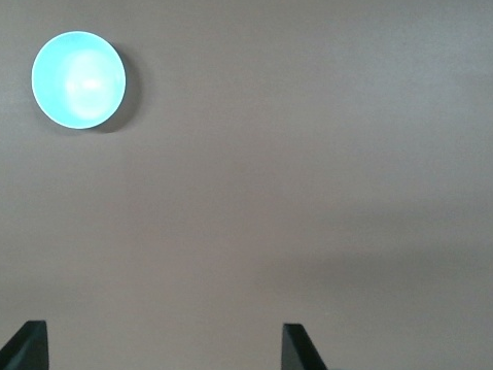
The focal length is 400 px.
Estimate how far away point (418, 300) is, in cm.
56.2
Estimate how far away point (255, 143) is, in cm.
54.4
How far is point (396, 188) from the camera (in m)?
0.544
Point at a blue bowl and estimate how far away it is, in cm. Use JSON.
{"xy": [79, 74], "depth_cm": 53.5}
